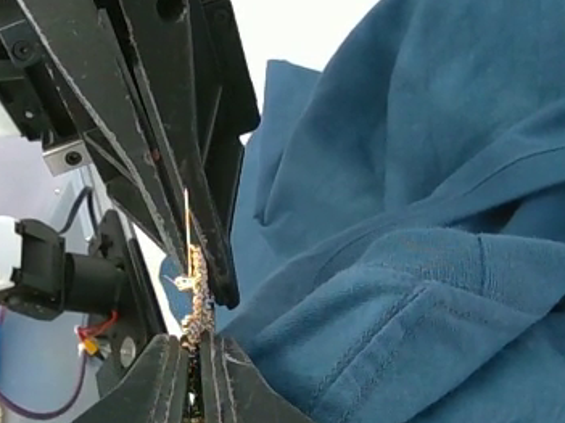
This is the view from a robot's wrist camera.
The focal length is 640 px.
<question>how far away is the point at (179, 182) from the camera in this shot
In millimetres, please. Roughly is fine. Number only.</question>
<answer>167</answer>
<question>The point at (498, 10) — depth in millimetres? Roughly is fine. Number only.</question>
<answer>301</answer>
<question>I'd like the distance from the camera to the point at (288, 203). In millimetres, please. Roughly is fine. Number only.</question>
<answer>385</answer>
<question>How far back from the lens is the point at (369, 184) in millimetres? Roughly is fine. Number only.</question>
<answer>353</answer>
